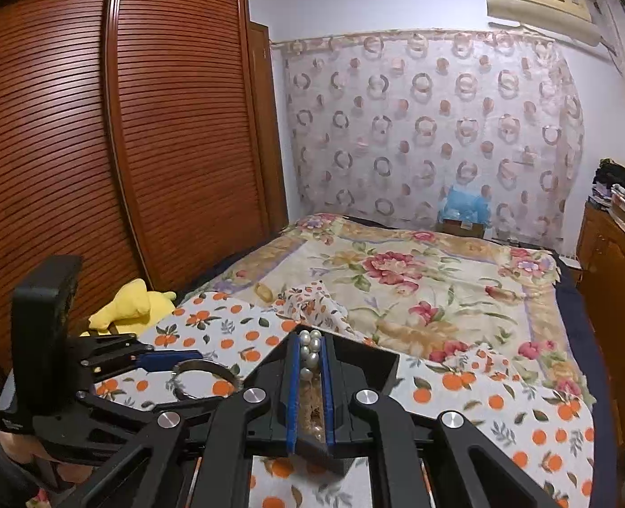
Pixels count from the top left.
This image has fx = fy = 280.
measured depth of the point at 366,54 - 1.63 m
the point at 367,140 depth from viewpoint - 1.94 m
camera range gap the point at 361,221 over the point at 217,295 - 1.04 m
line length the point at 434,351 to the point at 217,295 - 0.56 m
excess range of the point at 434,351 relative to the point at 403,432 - 0.59 m
